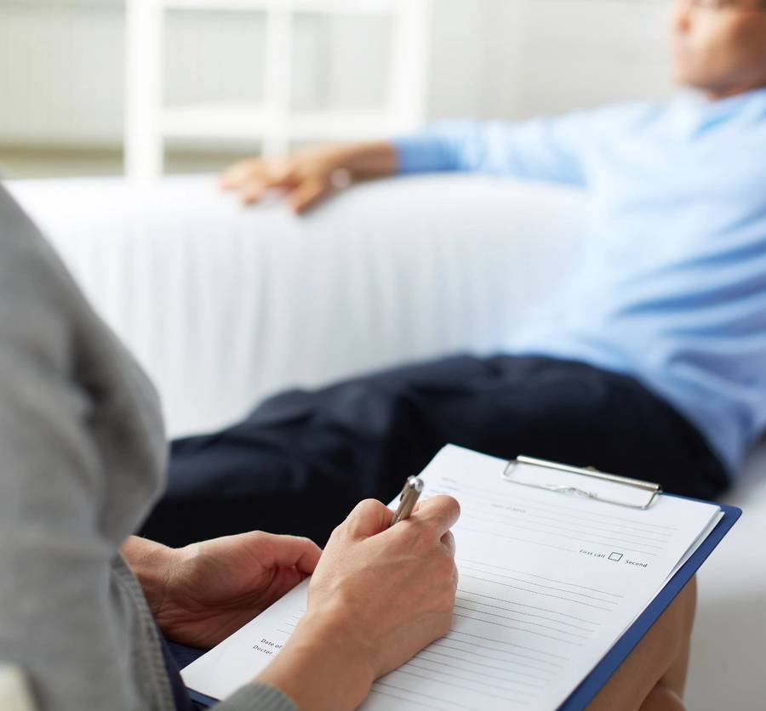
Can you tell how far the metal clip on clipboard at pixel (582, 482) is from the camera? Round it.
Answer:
4ft
